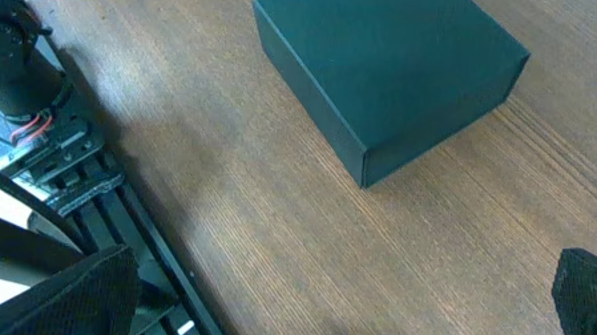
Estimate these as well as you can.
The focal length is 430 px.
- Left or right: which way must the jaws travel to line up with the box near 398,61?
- right
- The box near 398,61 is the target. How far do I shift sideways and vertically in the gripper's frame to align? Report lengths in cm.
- right 4.5 centimeters, then down 4.9 centimeters
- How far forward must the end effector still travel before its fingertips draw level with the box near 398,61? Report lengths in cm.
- 29.8 centimeters
